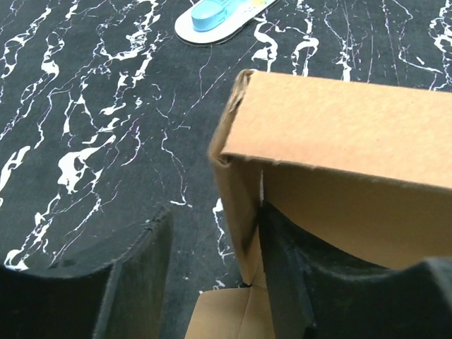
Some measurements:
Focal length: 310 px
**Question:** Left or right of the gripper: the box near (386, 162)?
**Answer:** right

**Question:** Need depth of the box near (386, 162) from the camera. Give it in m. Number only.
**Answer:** 0.074

